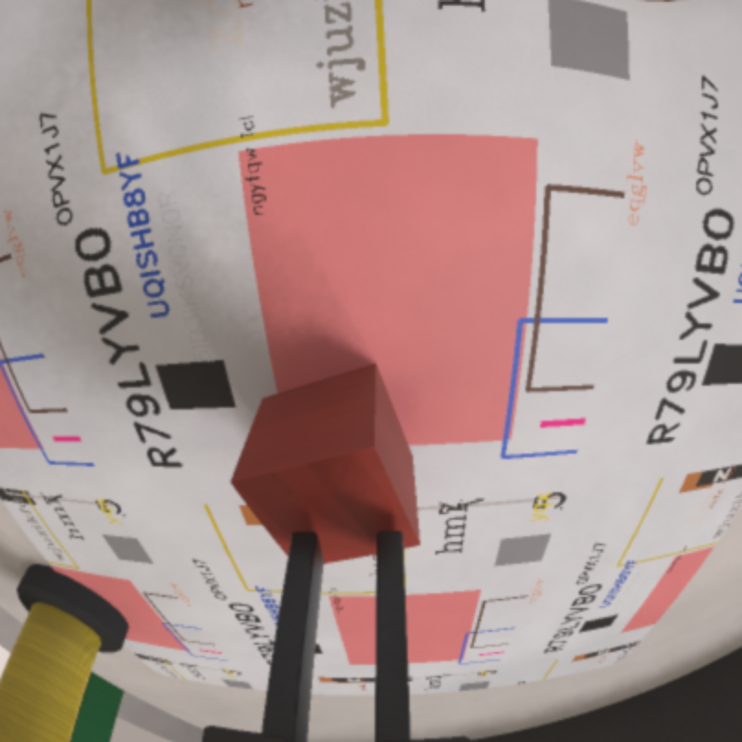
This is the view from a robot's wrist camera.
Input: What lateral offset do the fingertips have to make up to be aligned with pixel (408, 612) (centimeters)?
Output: right 2.3 centimeters
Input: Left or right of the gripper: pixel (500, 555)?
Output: right
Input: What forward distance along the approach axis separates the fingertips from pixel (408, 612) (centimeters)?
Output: approx. 4.1 centimeters
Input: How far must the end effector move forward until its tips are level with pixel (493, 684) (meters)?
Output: approx. 0.038 meters
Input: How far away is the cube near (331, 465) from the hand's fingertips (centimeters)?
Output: approx. 2.7 centimeters
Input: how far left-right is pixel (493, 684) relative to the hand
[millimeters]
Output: right 100 millimeters
